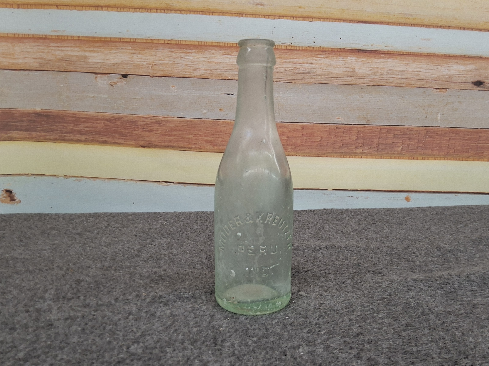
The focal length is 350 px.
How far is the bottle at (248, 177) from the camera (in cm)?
26.9
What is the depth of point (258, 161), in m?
0.239
